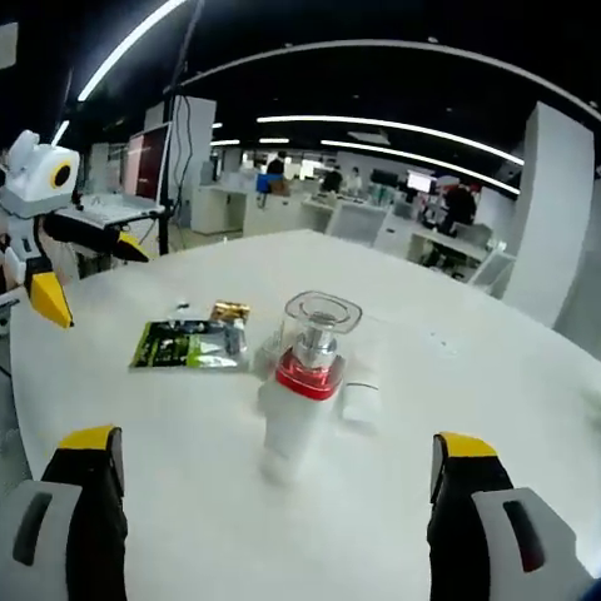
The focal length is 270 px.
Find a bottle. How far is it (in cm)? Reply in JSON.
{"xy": [297, 397], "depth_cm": 14.9}
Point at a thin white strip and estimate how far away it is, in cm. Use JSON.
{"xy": [328, 143], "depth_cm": 473.6}
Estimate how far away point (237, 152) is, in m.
4.904
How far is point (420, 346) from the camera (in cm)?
42.9
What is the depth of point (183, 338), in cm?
36.7
